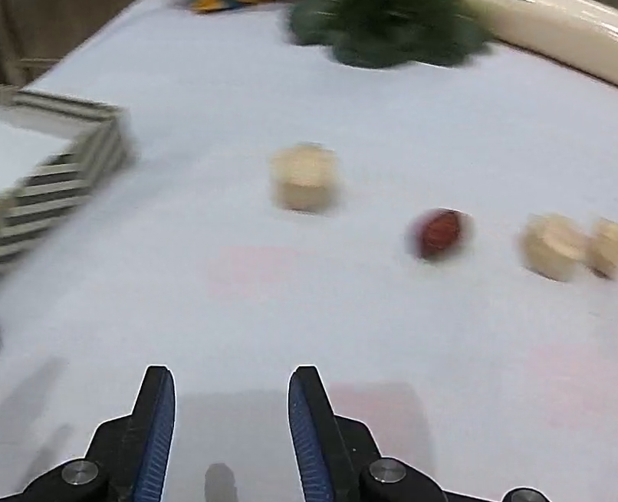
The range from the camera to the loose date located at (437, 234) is 20.7 cm.
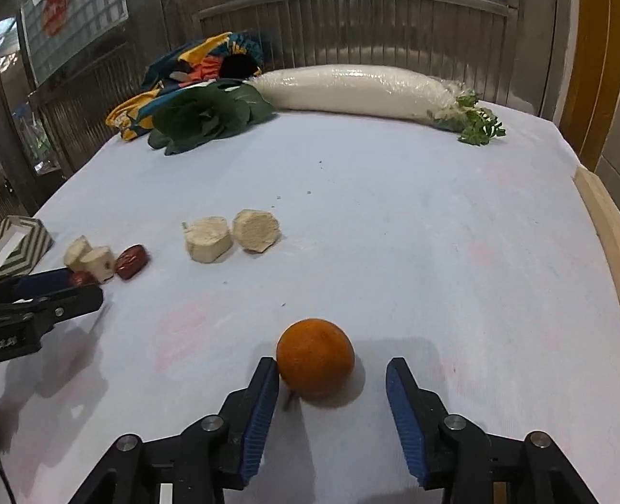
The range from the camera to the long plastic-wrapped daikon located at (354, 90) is 32.6 cm.
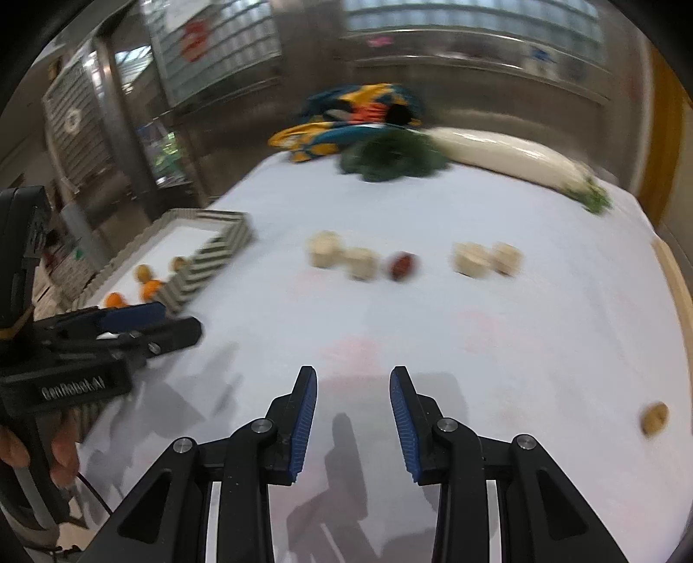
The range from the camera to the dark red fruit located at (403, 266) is 21.3 cm.
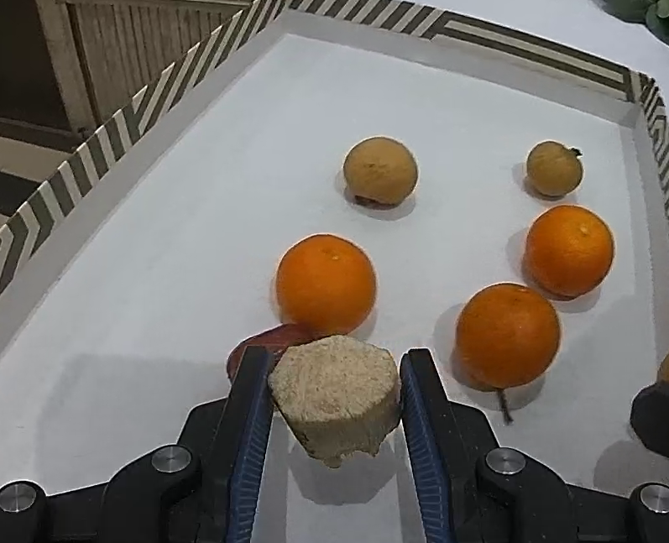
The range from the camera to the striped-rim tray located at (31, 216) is 15.2 cm.
